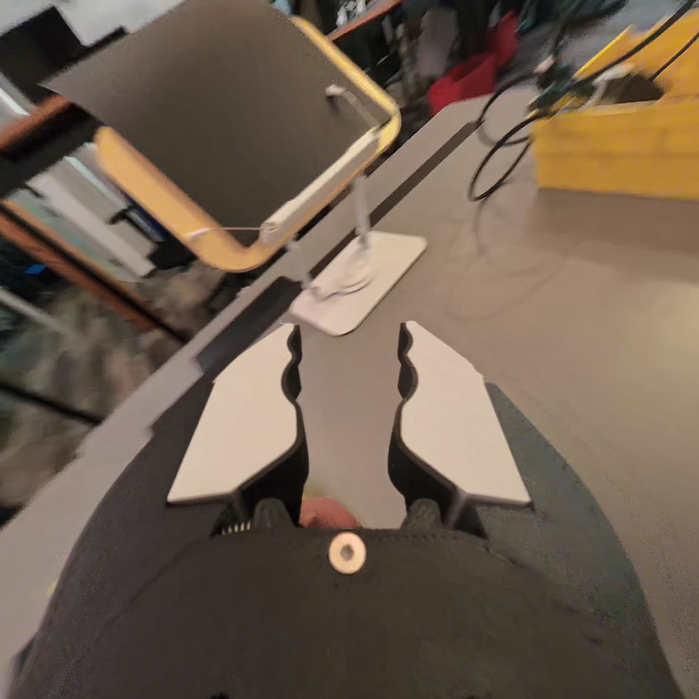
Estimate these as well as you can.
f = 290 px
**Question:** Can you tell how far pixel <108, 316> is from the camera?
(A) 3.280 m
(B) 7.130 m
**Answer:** (A) 3.280 m

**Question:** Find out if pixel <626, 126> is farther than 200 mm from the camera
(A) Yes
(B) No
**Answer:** (A) Yes

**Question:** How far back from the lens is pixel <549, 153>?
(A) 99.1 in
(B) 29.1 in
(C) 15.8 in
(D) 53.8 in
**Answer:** (C) 15.8 in

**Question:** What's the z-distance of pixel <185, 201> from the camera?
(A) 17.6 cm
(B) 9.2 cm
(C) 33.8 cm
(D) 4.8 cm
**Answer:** (C) 33.8 cm

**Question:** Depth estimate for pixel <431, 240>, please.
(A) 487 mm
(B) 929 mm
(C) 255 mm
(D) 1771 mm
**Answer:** (A) 487 mm

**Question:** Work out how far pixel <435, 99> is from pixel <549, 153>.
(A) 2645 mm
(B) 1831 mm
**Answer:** (A) 2645 mm

